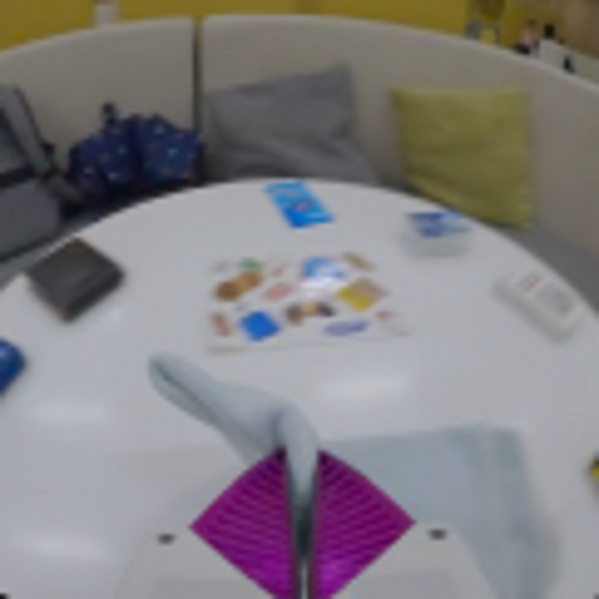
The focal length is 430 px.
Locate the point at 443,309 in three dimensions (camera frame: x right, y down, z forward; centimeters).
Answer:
(17.0, 1.2, 49.6)

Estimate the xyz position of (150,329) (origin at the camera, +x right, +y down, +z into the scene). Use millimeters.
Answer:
(-159, 32, 447)

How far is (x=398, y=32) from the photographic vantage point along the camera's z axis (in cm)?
106.5

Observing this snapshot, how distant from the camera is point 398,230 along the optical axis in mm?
616

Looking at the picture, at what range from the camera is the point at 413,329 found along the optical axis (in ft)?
1.540

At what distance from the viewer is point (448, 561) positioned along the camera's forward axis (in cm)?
8.2

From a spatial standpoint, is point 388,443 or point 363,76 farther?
point 363,76

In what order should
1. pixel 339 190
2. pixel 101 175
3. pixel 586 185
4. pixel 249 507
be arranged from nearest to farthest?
pixel 249 507 → pixel 339 190 → pixel 101 175 → pixel 586 185

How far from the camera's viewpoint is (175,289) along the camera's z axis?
1.625 feet

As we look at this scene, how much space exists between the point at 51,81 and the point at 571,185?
152.3cm

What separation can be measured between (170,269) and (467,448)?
0.392 metres

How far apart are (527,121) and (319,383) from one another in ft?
3.607

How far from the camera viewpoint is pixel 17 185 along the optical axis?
873 mm

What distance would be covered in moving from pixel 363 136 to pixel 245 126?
37.4 cm

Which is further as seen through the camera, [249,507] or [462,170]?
[462,170]

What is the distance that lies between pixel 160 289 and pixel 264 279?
125 millimetres

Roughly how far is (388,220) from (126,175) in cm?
70.5

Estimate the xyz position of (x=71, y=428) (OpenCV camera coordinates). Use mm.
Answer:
(-209, 119, 347)

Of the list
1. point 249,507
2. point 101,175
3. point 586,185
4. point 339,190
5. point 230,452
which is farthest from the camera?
point 586,185

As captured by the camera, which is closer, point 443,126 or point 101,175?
point 101,175

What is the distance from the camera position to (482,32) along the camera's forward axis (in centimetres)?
700.5

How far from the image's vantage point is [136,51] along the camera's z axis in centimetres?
100.5

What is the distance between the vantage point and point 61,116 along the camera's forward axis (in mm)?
1012
